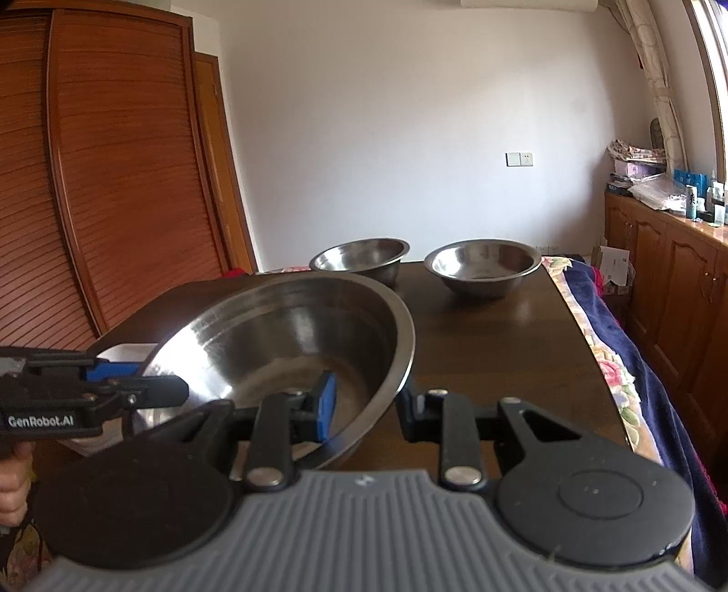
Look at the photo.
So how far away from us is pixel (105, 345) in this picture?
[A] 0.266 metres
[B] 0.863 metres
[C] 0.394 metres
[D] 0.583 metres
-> [C]
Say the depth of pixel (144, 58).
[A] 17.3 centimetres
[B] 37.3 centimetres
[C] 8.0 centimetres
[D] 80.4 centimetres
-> [D]
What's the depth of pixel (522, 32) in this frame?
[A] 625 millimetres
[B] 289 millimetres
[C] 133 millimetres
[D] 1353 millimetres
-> [D]
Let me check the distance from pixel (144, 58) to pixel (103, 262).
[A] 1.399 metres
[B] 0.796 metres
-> [B]
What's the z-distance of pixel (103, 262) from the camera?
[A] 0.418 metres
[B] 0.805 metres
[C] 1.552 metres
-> [B]
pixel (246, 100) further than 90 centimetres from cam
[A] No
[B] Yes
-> [B]
